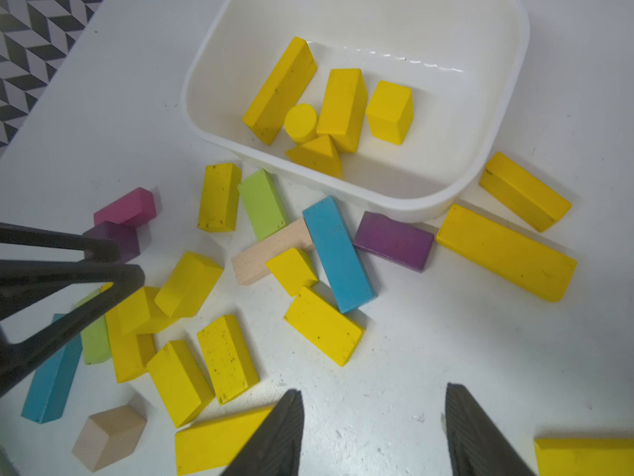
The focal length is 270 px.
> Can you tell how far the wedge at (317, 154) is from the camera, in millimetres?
229 mm
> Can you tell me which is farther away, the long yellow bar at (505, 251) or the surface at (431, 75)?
the surface at (431, 75)
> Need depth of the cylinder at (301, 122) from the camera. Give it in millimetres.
235 mm
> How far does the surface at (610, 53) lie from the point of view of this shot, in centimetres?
19.8 cm
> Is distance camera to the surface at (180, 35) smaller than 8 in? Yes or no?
no
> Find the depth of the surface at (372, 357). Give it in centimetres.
20.3 cm
